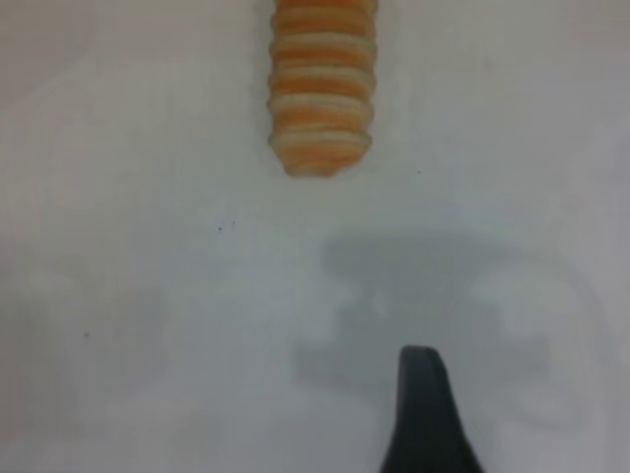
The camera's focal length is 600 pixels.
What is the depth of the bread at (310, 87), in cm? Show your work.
Actual size ≈ 6.2 cm
Edge pixels: (270, 87), (375, 88)
Size in the image = √((375 - 270)² + (88 - 87)²) = 105 px
Distance from the camera = focal length · actual size / size in the image = 600 · 6.2 / 105 = 35.4 cm
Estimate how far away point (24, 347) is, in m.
0.368
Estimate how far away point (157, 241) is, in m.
0.373
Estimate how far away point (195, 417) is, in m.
0.368
